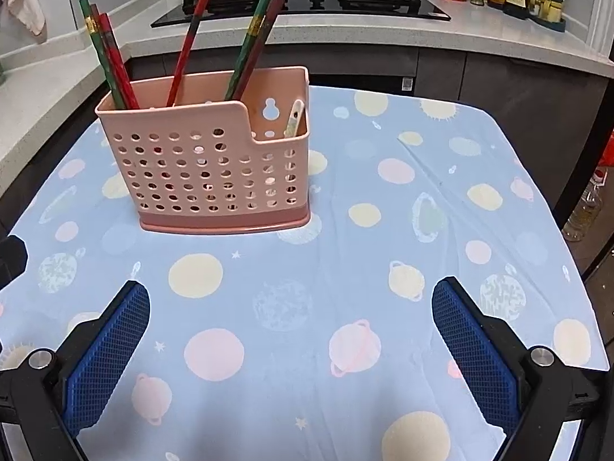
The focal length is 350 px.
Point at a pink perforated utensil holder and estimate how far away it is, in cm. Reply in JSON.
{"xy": [210, 165], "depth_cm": 29.6}
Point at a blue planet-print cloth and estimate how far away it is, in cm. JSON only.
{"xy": [289, 345], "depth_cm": 25.8}
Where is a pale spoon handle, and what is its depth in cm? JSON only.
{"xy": [293, 117], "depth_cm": 32.6}
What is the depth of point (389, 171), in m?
0.409
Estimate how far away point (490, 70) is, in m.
0.711
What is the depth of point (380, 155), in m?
0.433
